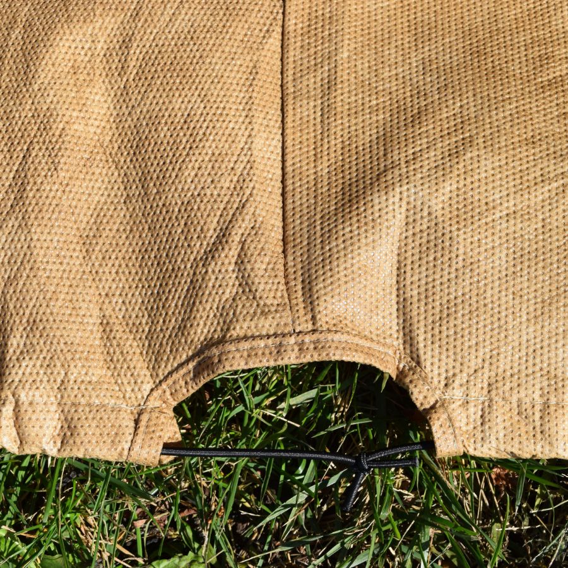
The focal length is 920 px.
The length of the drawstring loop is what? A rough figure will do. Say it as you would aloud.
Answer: One hundred fifteen millimetres
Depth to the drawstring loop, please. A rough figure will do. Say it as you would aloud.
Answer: Four hundred fourteen millimetres
